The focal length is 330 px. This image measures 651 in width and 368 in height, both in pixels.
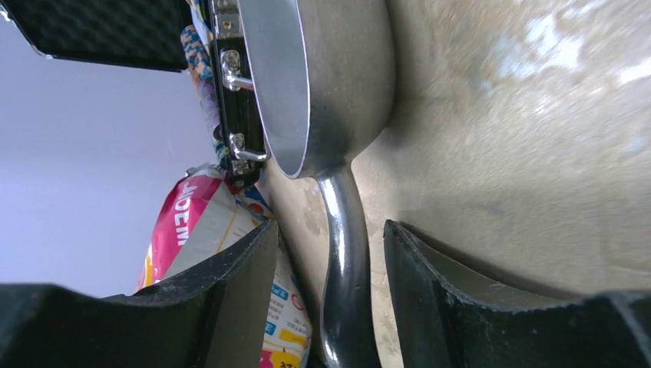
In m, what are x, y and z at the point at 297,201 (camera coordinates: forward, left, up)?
(0.299, 0.031, -0.011)

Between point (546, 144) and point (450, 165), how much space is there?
0.033 meters

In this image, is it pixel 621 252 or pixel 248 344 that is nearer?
pixel 621 252

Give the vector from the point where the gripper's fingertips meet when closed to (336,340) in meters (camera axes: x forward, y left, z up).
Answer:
(-0.034, -0.004, -0.026)

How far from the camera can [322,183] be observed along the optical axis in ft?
0.396

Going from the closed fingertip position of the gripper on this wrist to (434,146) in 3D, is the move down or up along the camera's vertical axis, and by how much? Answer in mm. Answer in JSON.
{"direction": "up", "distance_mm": 40}

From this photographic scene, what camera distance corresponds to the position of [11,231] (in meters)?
0.661

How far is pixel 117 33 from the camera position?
0.439 m

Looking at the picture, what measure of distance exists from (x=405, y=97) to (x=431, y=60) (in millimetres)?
19

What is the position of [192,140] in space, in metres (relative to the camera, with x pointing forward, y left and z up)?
(0.793, 0.333, 0.114)

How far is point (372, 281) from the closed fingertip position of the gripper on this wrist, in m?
0.057

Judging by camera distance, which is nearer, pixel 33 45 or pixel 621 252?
pixel 621 252

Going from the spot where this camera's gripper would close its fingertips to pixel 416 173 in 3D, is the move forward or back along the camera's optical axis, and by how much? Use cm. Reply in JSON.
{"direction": "back", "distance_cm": 2.3}

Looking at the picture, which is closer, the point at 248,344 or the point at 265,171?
the point at 248,344

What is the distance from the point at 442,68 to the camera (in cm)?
9.9

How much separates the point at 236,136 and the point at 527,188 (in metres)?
0.277

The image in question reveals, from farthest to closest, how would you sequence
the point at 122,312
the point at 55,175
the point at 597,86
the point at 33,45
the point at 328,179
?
the point at 55,175 > the point at 33,45 > the point at 328,179 > the point at 597,86 > the point at 122,312

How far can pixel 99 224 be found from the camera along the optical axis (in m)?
0.713

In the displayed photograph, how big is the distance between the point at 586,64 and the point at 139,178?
838 millimetres

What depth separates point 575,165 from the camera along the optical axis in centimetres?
7.1

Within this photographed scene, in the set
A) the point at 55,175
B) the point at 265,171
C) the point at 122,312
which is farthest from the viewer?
the point at 55,175

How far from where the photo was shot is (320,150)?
4.21 inches

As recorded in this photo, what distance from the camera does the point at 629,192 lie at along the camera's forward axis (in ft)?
0.208

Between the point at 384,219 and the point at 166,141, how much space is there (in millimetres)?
750

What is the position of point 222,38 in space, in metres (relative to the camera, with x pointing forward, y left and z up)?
(0.223, 0.074, 0.101)

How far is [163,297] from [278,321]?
263 mm

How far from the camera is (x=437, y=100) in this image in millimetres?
105
